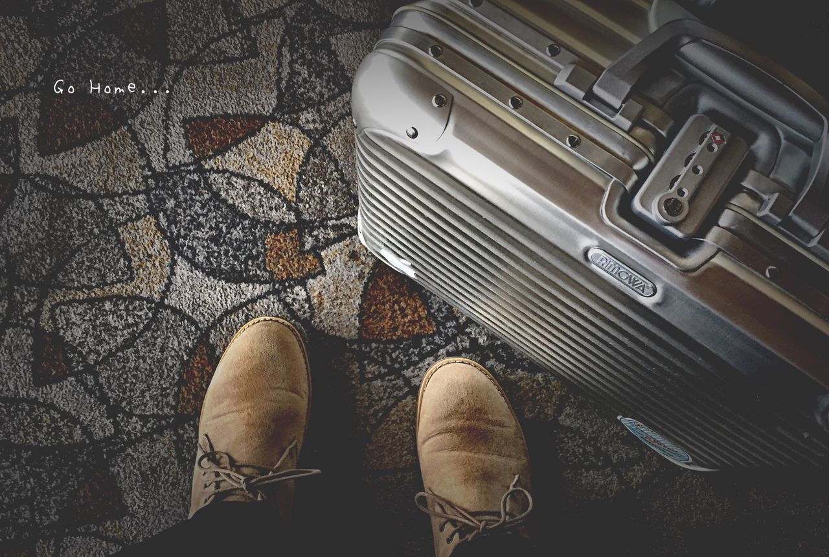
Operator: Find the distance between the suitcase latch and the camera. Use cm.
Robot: about 40.6 centimeters
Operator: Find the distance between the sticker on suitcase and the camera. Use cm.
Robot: about 57.9 centimeters
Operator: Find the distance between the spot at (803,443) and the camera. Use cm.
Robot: about 43.8 centimeters
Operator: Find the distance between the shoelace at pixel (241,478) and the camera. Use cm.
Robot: about 58.5 centimeters
